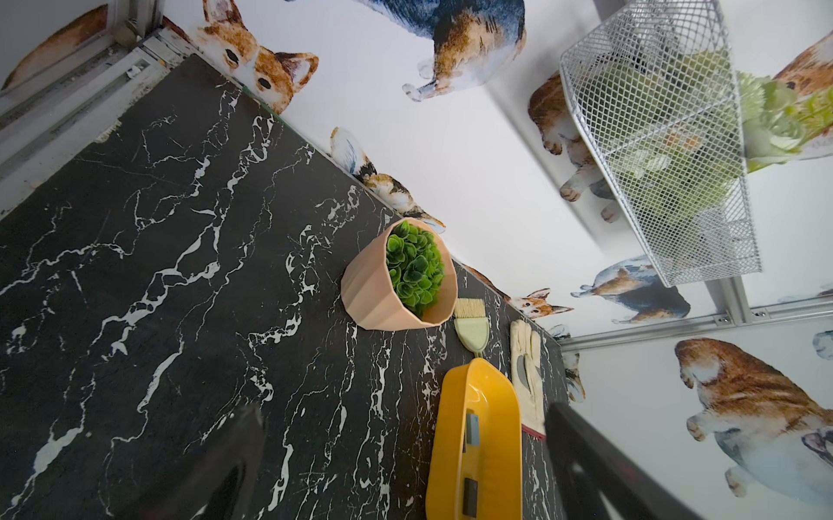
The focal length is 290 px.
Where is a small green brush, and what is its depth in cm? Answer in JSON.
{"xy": [470, 307], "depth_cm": 62.5}
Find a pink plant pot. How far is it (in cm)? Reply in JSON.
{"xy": [374, 306], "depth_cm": 35.5}
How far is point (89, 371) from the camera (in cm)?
23.1
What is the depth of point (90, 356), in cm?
23.3
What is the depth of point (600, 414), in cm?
83.8
